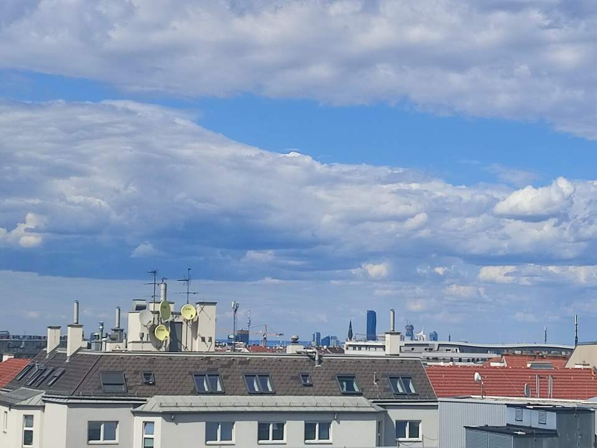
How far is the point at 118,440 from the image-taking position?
6825 centimetres

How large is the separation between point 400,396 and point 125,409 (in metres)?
19.3

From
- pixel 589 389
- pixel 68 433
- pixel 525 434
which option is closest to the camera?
pixel 525 434

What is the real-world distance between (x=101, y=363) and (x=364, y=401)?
17.6 m

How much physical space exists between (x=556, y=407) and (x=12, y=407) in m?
35.6

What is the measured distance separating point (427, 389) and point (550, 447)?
24.1 meters

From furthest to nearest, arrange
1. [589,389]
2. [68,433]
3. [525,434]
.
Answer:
[589,389]
[68,433]
[525,434]

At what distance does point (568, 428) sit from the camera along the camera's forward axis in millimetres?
53594

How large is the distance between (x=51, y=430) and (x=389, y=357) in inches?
964

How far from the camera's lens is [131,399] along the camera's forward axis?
226 feet

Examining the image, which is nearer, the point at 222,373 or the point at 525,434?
the point at 525,434

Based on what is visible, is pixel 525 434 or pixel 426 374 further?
pixel 426 374

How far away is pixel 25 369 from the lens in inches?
3120

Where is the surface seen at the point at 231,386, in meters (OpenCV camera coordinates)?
(-4.41, 10.70, 72.25)

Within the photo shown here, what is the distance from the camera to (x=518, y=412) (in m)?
56.3

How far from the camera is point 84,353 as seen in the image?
7281 centimetres

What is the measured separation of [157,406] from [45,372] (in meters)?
11.3

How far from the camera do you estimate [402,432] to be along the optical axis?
74938 mm

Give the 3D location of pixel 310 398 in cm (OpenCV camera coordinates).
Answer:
(80, 1158, 7262)

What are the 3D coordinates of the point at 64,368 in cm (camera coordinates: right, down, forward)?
(-1559, 959, 7288)

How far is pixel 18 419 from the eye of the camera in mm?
70812

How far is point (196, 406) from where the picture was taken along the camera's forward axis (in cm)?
6825
